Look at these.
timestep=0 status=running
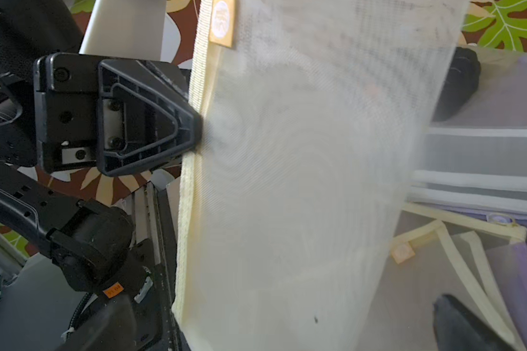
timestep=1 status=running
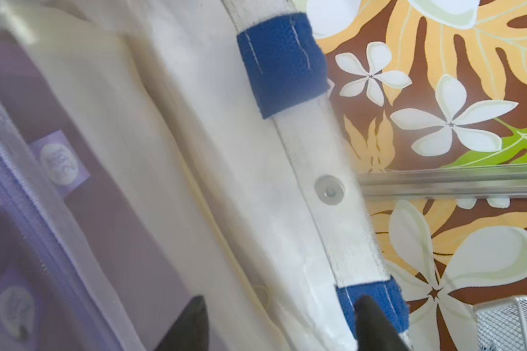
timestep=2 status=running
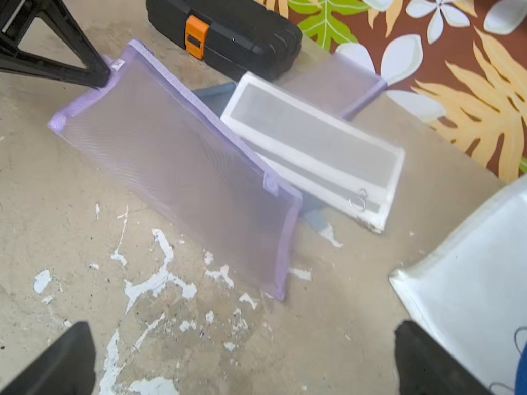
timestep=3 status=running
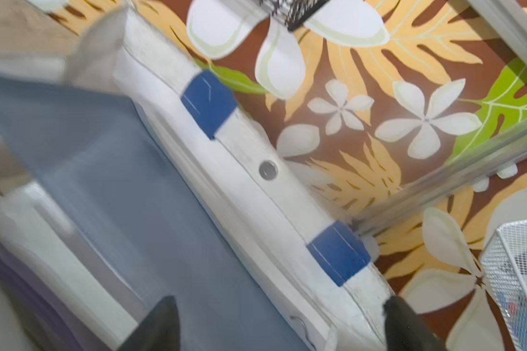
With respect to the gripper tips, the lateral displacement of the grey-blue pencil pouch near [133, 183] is 9.5 cm left.
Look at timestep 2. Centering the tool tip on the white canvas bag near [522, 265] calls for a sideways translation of 19.9 cm right.
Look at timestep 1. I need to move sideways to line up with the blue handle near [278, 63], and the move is 0.2 cm left.
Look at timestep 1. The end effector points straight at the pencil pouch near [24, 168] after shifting 7.4 cm left and 3.8 cm up.
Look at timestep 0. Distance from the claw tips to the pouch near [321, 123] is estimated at 5.9 cm.
